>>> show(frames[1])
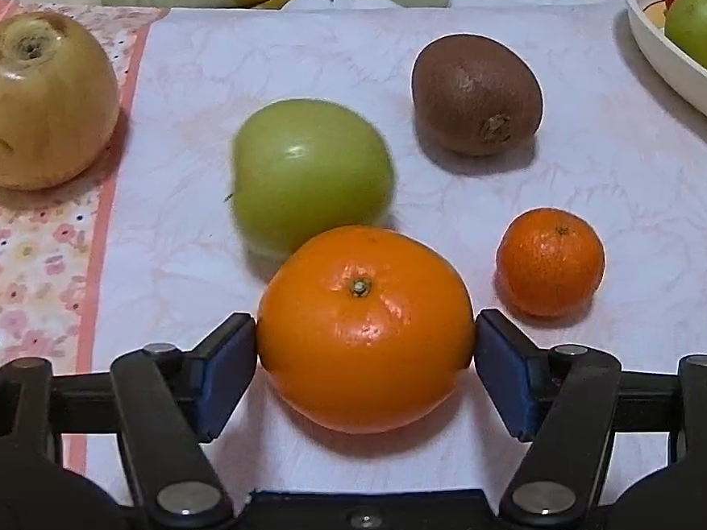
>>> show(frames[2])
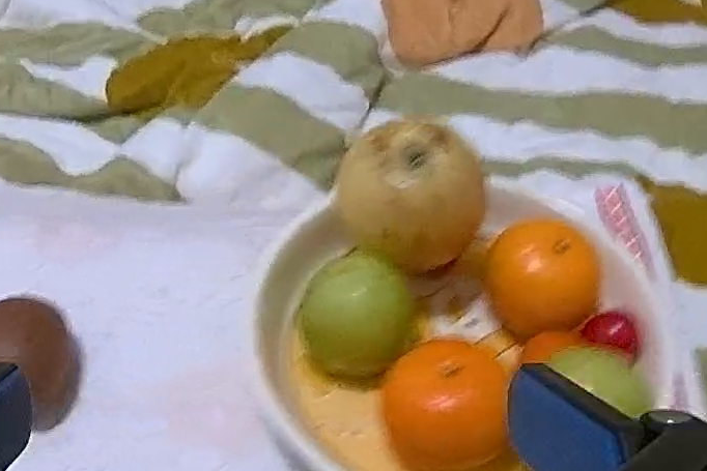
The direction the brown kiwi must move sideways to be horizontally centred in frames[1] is left.
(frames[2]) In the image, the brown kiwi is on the left.
